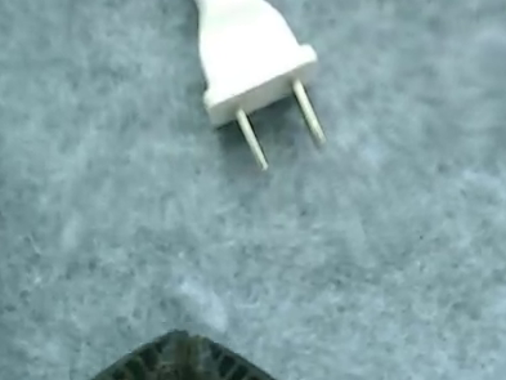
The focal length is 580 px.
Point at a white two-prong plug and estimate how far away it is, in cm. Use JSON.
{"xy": [255, 62], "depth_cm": 11.3}
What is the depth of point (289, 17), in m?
0.125
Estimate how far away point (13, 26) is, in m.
0.127
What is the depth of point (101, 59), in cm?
12.6
